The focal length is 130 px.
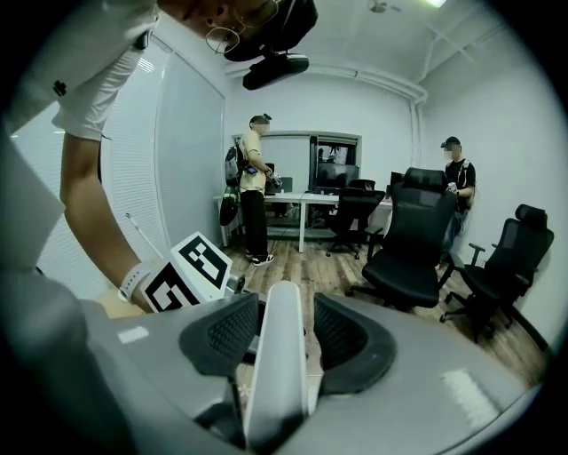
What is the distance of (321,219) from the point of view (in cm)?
264.2

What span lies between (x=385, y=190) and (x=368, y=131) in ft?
3.537

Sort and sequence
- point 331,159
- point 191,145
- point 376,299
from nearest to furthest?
point 376,299 < point 191,145 < point 331,159

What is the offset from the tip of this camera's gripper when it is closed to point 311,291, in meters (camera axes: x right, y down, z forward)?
(0.279, 0.523, 1.061)

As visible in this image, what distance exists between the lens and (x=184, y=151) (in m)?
1.142

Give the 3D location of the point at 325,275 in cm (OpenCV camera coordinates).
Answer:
(46.6, 49.6, 139.4)

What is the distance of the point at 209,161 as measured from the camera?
1606 mm

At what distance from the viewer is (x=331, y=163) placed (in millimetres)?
1810

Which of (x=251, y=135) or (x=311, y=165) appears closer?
(x=251, y=135)

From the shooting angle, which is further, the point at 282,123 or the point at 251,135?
the point at 282,123

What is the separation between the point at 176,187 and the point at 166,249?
0.610 m

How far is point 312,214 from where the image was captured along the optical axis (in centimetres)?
260.7

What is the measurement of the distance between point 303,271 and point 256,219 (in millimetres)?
772

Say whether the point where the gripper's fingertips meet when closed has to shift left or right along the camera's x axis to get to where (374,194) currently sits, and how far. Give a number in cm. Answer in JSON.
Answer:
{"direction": "right", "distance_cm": 96.3}

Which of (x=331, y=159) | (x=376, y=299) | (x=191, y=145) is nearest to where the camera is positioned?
(x=376, y=299)

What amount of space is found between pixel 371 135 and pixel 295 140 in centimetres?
135.8

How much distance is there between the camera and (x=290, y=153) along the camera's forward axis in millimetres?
2195

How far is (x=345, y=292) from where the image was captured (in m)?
1.119

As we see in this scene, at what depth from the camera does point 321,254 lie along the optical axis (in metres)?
1.823

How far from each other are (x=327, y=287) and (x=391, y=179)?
1993 millimetres

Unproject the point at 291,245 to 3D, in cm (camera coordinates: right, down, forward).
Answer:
(14.1, 25.2, 209.0)

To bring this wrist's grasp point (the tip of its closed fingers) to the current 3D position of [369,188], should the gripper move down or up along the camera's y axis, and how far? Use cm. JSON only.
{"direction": "up", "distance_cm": 45.8}

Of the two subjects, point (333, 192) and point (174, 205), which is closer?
point (174, 205)

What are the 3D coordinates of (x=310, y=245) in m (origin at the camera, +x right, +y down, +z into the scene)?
(0.435, 0.254, 2.086)

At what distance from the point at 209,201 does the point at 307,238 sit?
5.507 feet

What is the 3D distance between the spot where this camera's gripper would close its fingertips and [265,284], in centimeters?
126.6

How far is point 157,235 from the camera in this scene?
92.9 cm
